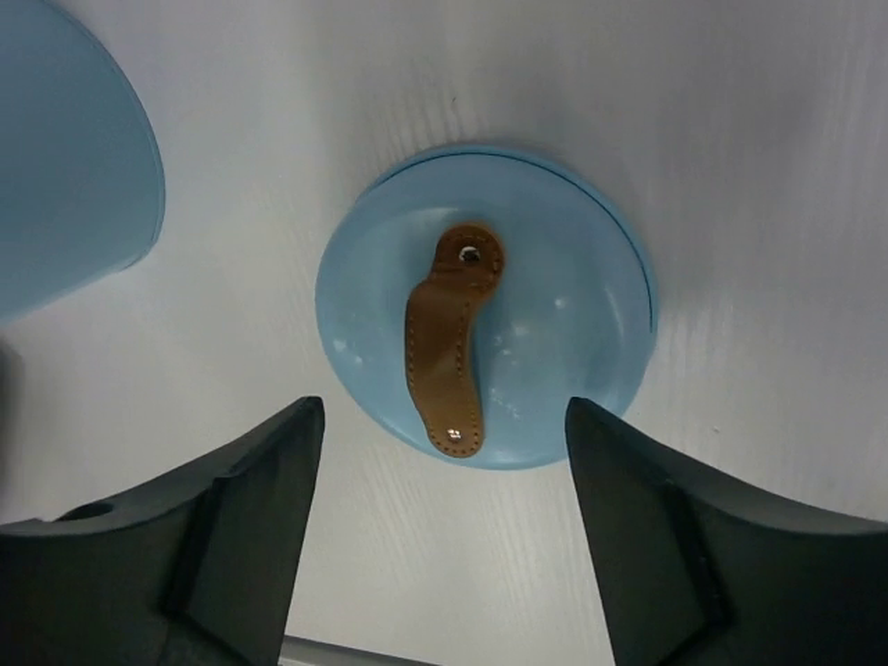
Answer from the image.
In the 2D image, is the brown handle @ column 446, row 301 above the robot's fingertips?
Yes.
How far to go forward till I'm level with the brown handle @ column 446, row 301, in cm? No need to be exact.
2 cm ahead.
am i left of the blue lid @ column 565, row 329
Yes.
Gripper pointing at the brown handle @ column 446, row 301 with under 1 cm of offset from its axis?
No.
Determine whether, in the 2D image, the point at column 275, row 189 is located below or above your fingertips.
In the 2D image, the point at column 275, row 189 is above the fingertips.
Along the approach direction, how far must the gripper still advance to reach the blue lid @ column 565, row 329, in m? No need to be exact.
I'd say 0.02 m.
